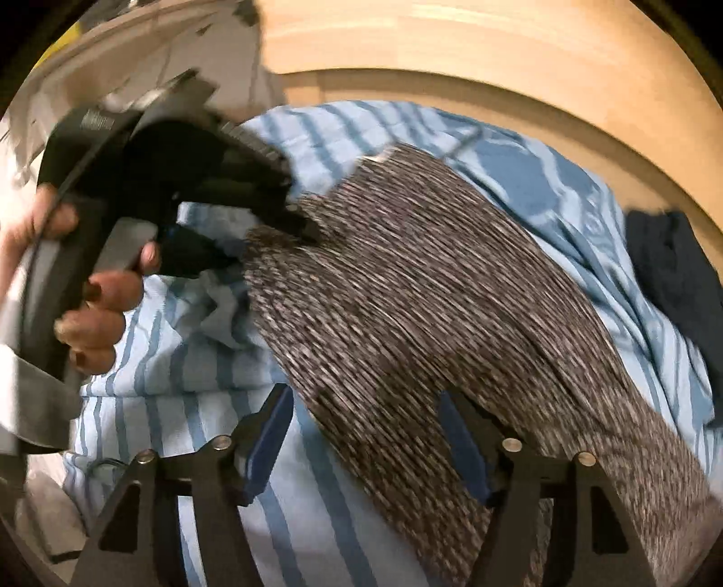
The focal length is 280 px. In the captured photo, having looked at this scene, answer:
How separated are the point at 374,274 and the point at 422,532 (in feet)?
0.540

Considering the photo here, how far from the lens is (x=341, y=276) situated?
187 millimetres

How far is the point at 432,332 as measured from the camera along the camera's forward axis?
16.6 cm

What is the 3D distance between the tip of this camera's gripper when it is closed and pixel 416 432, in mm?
47

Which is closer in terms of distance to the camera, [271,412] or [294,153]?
[271,412]

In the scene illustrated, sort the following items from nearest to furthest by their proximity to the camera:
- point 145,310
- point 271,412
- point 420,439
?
1. point 271,412
2. point 420,439
3. point 145,310

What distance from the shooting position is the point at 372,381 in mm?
157

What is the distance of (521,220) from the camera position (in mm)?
219

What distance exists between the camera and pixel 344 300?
179mm

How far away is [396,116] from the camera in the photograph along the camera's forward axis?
28.2 centimetres

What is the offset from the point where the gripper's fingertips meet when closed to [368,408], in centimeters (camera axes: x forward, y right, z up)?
(2.1, 0.4, -2.1)

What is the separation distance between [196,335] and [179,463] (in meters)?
0.135

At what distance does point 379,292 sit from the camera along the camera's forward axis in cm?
17.9

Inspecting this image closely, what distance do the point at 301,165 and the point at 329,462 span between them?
26.1 centimetres

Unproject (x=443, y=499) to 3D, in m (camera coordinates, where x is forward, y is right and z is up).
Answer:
(0.121, 0.045, -0.105)

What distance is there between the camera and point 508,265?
0.178 m

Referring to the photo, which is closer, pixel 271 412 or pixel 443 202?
pixel 271 412

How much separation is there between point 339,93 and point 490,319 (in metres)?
0.406

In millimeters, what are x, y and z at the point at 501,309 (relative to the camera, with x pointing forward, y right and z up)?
(165, 92, -2)

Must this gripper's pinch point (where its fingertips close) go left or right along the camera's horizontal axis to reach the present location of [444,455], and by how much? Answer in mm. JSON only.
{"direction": "right", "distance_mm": 45}

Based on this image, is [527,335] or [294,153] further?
[294,153]

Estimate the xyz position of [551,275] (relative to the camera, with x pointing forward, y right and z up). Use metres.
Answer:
(0.169, 0.141, 0.023)

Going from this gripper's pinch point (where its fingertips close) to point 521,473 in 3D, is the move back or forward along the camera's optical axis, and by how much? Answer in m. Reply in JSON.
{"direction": "back", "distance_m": 0.073}

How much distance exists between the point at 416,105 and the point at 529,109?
0.521ft

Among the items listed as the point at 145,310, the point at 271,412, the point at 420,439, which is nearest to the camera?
the point at 271,412

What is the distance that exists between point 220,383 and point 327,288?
98 millimetres

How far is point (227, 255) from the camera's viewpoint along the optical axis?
200 mm
